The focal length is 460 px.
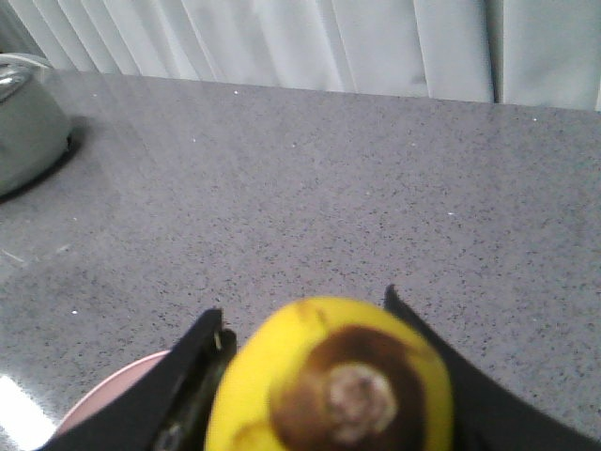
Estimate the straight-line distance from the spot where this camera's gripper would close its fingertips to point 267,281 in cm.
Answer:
34.9

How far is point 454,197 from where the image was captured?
47.5 cm

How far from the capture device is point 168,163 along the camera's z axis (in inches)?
27.75

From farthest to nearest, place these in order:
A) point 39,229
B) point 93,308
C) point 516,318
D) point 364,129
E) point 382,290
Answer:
point 39,229, point 364,129, point 93,308, point 382,290, point 516,318

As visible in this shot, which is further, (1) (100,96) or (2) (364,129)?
(1) (100,96)

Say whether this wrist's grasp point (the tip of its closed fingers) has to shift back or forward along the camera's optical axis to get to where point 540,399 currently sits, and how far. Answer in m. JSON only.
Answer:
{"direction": "forward", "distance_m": 0.194}

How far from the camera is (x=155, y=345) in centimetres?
44.3

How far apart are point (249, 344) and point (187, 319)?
15.24 inches

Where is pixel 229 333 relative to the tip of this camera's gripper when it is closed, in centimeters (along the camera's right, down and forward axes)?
(-1.8, -0.6, -1.5)

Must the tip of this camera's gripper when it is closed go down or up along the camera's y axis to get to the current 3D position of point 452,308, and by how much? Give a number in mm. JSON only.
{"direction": "down", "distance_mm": 45}

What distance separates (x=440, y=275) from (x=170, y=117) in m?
0.591

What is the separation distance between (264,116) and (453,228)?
0.384 metres

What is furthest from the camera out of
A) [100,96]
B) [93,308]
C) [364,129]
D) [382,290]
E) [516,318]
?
[100,96]

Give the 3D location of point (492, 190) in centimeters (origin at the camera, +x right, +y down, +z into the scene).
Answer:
(19.6, -2.5, 46.7)

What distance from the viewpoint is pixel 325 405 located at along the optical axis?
0.224 feet

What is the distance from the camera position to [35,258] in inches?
24.12

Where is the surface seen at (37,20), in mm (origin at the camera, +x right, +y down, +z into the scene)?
(-645, -481, 1154)

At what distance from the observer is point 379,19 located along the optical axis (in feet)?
1.933

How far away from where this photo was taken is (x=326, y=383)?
7.0cm

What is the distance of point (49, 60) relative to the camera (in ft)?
4.134

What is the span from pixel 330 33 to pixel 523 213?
1.218 feet

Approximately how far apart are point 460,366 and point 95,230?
2.021 ft

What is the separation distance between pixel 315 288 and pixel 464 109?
0.317m

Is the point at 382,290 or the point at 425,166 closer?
the point at 382,290

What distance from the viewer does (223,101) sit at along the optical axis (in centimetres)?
81.6

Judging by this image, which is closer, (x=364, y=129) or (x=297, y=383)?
(x=297, y=383)

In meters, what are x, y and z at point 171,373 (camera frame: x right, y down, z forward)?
(-0.022, 0.027, 0.080)
